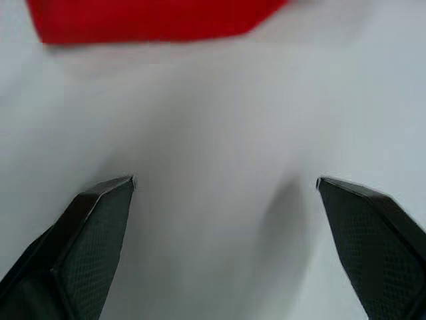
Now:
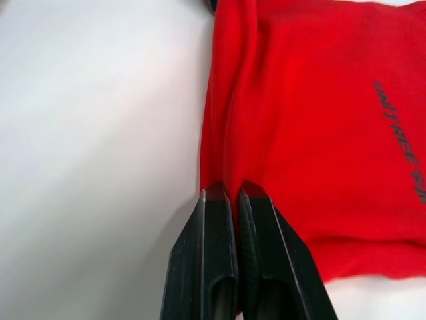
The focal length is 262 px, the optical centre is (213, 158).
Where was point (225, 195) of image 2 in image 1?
on the gripper
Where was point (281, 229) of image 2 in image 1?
on the gripper
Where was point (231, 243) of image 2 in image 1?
on the gripper
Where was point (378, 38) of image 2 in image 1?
out of view
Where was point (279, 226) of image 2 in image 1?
on the gripper
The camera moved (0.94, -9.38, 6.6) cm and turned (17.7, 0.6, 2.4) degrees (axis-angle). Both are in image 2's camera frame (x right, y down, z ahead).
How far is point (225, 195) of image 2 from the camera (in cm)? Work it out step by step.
In image 1: it moves with the camera, so can't triangulate
Estimated depth ≈ 7.9 cm
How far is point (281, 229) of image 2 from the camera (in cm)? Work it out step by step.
In image 1: it moves with the camera, so can't triangulate
Estimated depth ≈ 6.8 cm
